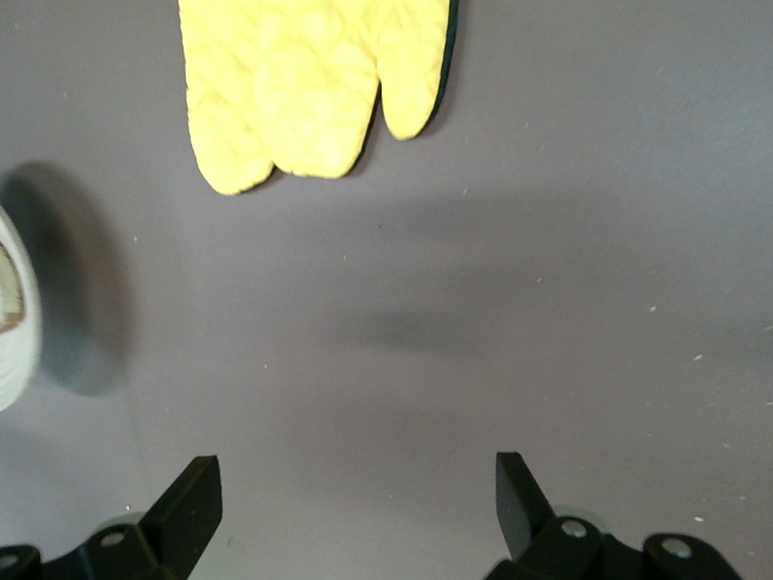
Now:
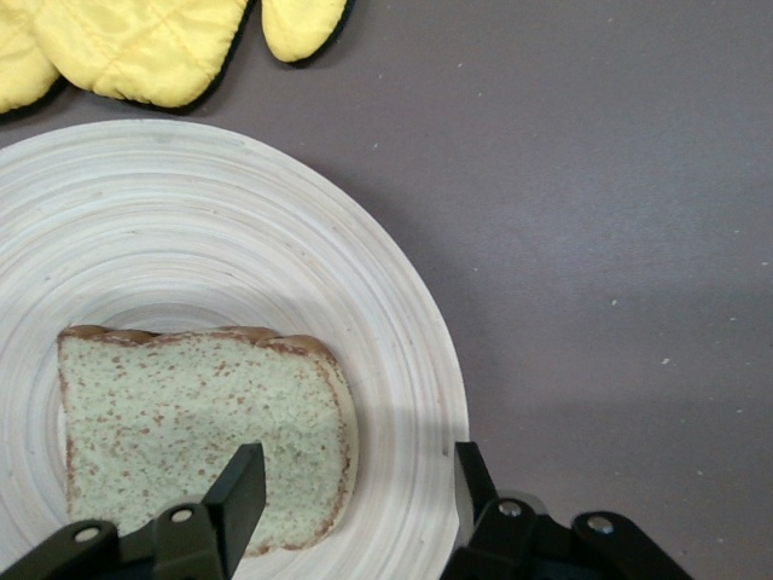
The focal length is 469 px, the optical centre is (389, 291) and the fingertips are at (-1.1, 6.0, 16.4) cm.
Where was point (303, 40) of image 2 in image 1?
[410, 127]
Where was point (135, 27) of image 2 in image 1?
[313, 133]
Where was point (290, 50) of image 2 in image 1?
[402, 134]
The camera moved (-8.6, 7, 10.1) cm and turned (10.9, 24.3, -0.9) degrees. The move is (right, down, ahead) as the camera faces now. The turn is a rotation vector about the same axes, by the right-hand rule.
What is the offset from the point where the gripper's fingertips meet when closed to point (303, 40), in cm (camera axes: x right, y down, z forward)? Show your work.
Match in image 1: (410, 127)
Lens distortion: small
Corrected for the turn = (410, 127) rotated by (-10.9, -24.3, 0.9) degrees = (208, 214)
Disparity in y = 214 - 40 = 174 px
Pixels from centre = 214 - 291 = -77 px
Depth = (focal length · move down - pixels from centre · move ahead) / disparity = (469 · 7 - (-77) · 10.1) / 174 = (3283 - (-777.7)) / 174 = 4060.7 / 174 = 23.3 cm
Right of the camera = (x - centre x) · depth / focal length = (303 - 389) · 23.3 / 469 = -4.3 cm
Down from the camera = (y - centre y) · depth / focal length = (40 - 291) · 23.3 / 469 = -12.5 cm
From the fingertips = (right, down, depth) - fingertips = (-4.3, -12.5, 23.3) - (-1.1, 6.0, 16.4) = (-3.2, -18.5, 6.9) cm
Between the fingers? no
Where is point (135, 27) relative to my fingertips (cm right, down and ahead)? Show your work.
Match in image 1: (313, 133)
Lens distortion: small
Corrected for the turn = (313, 133) rotated by (-10.9, -24.3, 0.9) degrees = (91, 207)
Disparity in y = 207 - 27 = 180 px
Pixels from centre = 207 - 291 = -84 px
Depth = (focal length · move down - pixels from centre · move ahead) / disparity = (469 · 7 - (-84) · 10.1) / 180 = (3283 - (-848.4)) / 180 = 4131.4 / 180 = 23.0 cm
Right of the camera ≈ -12.6 cm
Down from the camera ≈ -13.2 cm
From the fingertips = (right, down, depth) - fingertips = (-12.6, -13.2, 23.0) - (-1.1, 6.0, 16.4) = (-11.5, -19.2, 6.6) cm
Between the fingers? no
